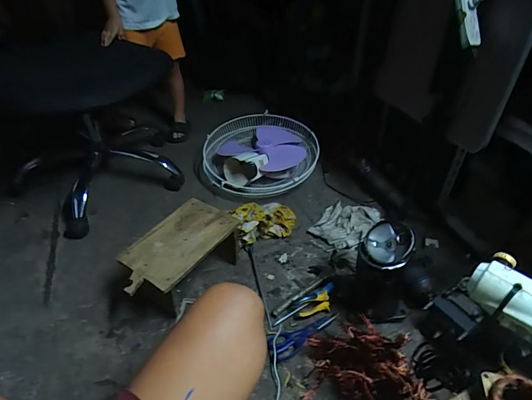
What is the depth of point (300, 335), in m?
0.87
